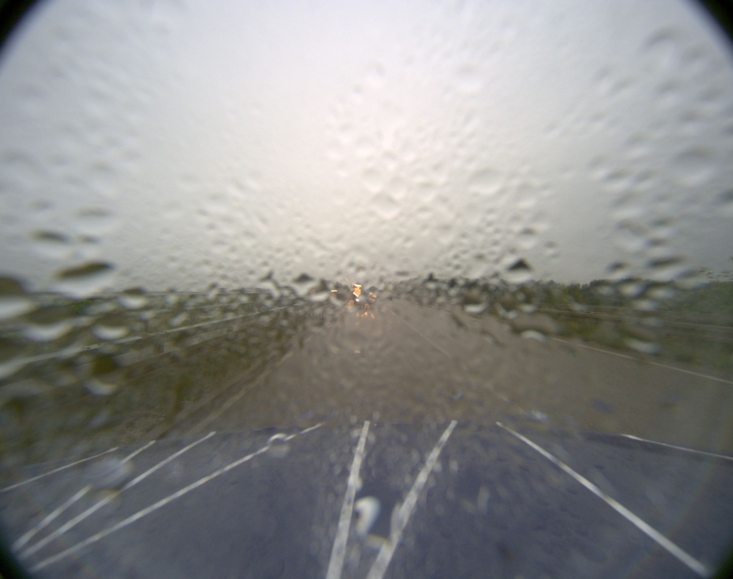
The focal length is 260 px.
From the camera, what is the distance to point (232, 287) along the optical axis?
43.4ft

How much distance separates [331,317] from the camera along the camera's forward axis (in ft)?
52.2

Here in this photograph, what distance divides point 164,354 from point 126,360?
62cm

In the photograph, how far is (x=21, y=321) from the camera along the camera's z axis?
7.88ft

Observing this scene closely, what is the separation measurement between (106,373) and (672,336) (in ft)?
33.1

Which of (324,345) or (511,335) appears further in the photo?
(511,335)

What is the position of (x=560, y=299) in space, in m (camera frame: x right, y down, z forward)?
(11.38, 0.42, 15.20)

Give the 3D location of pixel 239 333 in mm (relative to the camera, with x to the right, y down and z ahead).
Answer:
(-3177, 1025, 6378)

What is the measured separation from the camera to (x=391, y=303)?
3088cm

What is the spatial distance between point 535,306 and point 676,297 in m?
4.26

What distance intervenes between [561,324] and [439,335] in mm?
4031

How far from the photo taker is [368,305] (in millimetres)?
23005

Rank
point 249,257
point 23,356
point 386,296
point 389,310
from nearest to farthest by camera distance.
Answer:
1. point 23,356
2. point 249,257
3. point 389,310
4. point 386,296

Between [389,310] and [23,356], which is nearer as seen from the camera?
[23,356]

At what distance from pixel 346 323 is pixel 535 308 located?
27.1 feet

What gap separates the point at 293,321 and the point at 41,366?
5913 millimetres

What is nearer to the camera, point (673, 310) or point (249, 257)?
point (673, 310)

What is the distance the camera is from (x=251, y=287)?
13655 mm

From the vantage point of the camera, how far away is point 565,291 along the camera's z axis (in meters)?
16.0

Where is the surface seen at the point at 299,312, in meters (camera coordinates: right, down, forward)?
(-3.03, 0.88, 11.46)

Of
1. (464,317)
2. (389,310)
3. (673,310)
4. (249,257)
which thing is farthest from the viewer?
(389,310)

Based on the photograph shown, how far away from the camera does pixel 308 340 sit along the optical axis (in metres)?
8.81

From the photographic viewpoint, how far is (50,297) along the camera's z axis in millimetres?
12693
